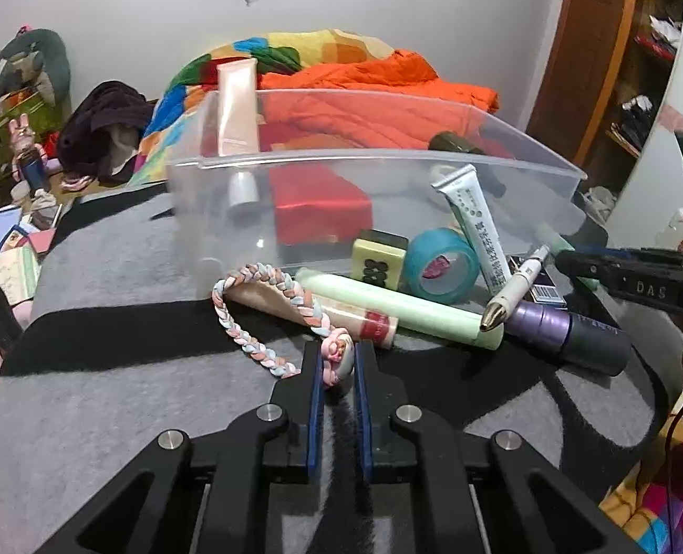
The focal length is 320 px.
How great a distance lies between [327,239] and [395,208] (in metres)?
0.04

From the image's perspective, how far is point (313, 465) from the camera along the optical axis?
2.56 inches

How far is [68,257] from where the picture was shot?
0.558 ft

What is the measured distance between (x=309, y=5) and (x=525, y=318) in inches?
69.89

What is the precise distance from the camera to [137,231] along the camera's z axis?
18.8cm

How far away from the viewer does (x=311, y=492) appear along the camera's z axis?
0.314 feet

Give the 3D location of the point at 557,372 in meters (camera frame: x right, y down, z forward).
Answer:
(0.114, 0.051, 0.138)

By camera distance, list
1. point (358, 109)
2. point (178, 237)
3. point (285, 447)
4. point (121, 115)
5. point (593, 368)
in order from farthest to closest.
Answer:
point (121, 115) > point (358, 109) > point (178, 237) > point (593, 368) > point (285, 447)

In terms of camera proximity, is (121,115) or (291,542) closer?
(291,542)

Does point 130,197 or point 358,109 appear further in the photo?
point 358,109

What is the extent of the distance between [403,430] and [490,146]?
0.29 m

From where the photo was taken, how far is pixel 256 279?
0.484 feet

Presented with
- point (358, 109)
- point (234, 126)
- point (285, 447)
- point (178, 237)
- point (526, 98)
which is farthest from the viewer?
point (526, 98)

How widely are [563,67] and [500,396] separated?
2.48 meters

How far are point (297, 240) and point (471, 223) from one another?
0.287 ft

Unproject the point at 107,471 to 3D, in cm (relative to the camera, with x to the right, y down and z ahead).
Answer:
(-9.1, 7.7, 8.4)

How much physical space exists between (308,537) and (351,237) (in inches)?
5.42

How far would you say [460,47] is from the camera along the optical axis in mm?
1541

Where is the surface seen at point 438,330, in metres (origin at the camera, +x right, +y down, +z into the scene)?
(0.046, 0.026, 0.148)

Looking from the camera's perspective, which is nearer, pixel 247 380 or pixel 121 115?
pixel 247 380

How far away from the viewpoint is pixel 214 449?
0.07 metres

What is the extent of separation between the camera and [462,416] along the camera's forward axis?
12.2 centimetres

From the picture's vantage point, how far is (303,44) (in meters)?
0.74
